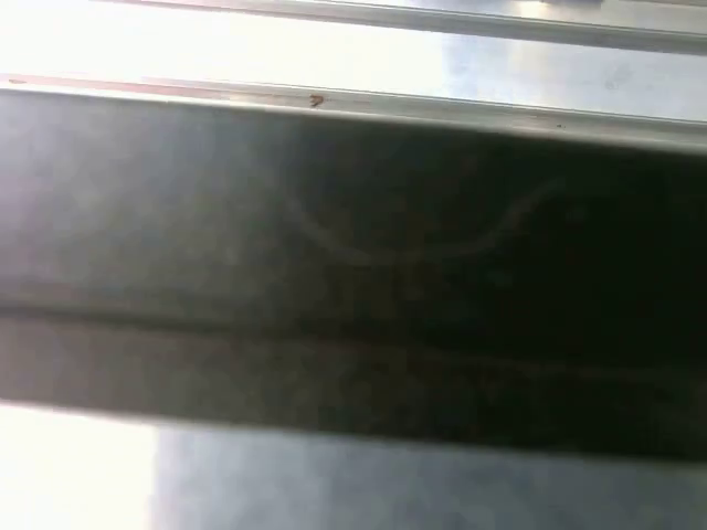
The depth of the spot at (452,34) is 195 millimetres.
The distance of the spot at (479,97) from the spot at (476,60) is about 17 millimetres.
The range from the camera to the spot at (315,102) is 196 millimetres.
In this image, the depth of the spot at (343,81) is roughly 195 millimetres.
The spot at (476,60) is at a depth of 195 millimetres.
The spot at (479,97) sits 194 millimetres from the camera.
